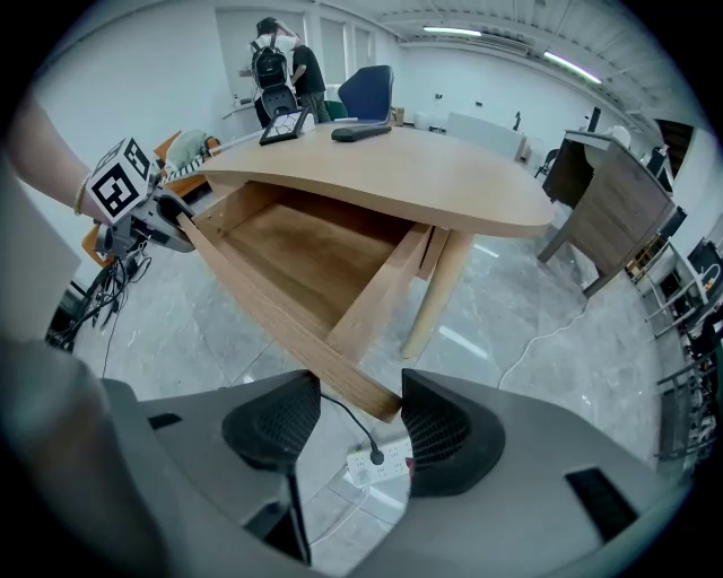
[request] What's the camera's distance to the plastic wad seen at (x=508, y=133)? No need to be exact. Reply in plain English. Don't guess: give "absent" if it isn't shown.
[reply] absent
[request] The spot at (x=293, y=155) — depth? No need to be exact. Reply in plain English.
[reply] Somewhere near 219 mm.
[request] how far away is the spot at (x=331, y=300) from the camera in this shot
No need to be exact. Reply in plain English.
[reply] Estimated at 148 mm.
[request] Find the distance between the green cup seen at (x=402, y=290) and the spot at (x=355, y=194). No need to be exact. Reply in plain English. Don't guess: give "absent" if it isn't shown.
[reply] absent
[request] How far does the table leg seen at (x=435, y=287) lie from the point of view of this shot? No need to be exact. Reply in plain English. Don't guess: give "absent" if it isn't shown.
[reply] Its depth is about 245 mm.
